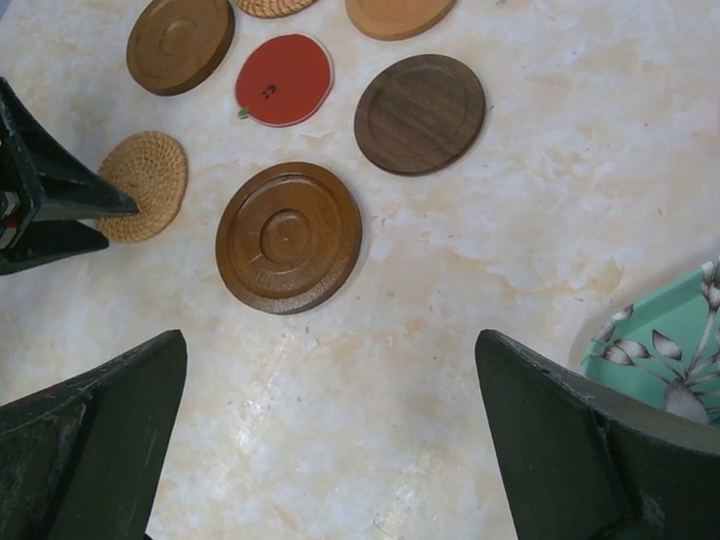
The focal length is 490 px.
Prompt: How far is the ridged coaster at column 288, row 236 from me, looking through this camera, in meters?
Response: Around 0.342 meters.

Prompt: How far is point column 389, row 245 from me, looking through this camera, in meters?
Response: Around 0.322 meters.

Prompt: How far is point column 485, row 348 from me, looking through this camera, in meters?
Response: Around 0.142 meters.

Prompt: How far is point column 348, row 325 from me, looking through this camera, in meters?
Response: Around 0.318 meters.

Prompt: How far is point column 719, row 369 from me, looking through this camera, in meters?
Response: Around 0.245 meters.

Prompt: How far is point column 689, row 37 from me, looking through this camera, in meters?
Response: Around 0.293 meters.

